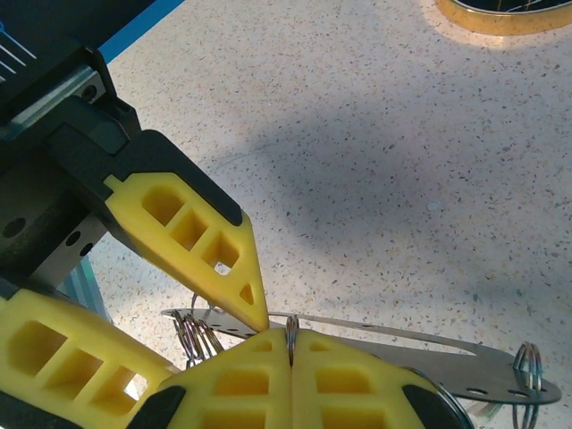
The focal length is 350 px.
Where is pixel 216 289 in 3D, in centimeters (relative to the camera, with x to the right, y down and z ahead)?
(-2.1, 2.1, 10.4)

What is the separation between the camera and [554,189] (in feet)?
0.799

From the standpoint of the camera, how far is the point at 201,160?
36.4 cm

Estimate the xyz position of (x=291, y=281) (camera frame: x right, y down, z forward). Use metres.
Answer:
(0.004, 0.050, 0.281)

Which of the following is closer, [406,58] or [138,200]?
[138,200]

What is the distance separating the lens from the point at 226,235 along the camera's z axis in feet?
0.356

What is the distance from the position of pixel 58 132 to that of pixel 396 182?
243 millimetres

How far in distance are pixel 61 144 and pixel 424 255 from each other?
0.234 metres

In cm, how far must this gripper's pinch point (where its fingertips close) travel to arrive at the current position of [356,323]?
16.8

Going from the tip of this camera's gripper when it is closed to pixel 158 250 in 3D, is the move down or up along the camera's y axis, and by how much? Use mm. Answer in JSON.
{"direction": "up", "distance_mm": 25}

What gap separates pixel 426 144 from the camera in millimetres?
288

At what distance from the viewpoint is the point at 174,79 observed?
431 millimetres

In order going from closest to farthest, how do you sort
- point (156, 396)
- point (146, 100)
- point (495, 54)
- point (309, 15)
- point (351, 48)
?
point (156, 396) → point (495, 54) → point (351, 48) → point (309, 15) → point (146, 100)

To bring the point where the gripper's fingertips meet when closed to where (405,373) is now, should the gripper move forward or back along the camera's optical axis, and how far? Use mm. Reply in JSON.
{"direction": "back", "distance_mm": 26}

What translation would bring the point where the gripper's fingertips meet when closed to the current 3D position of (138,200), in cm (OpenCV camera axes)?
(-4.3, -4.0, 0.5)

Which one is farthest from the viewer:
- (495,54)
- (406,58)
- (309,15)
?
(309,15)

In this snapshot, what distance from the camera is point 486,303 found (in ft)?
0.757

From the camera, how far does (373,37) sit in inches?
13.85

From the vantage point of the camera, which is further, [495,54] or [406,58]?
[406,58]

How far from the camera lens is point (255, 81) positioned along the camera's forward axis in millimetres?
383

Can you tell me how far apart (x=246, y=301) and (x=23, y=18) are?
58.0 centimetres

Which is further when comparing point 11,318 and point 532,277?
point 532,277

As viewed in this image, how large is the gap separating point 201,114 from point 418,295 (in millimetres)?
292

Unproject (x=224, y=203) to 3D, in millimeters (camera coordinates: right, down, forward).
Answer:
(-20, -5, 110)

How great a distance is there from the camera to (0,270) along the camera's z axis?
9.9 centimetres

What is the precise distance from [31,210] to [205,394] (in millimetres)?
79

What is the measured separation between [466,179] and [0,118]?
276mm
